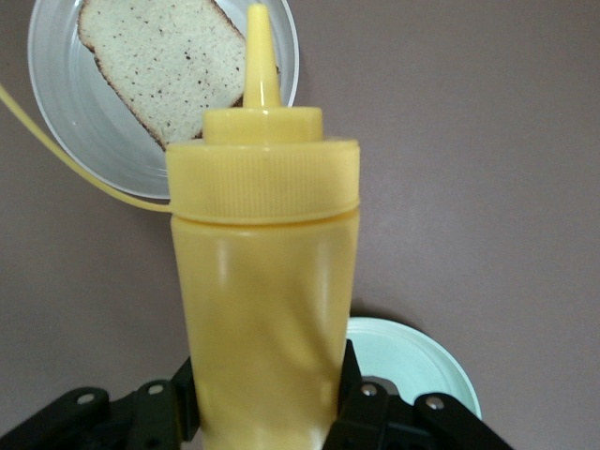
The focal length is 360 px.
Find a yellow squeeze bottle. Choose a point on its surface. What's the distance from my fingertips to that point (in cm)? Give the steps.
Where the fingertips would meet: at (278, 358), depth ~ 16.4 cm
Yellow squeeze bottle: at (263, 189), depth ~ 9.0 cm
Ahead = object depth - fingertip depth = 9.0 - 16.4 = -7.4 cm
Right of the fingertips ~ 0.1 cm
Down from the fingertips ~ -6.9 cm
Straight-line distance = sqrt(ahead**2 + right**2 + down**2) = sqrt((-7.4)**2 + 0.1**2 + (-6.9)**2) = 10.1 cm
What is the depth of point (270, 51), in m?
0.10
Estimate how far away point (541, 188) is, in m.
0.29
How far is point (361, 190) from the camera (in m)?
0.30
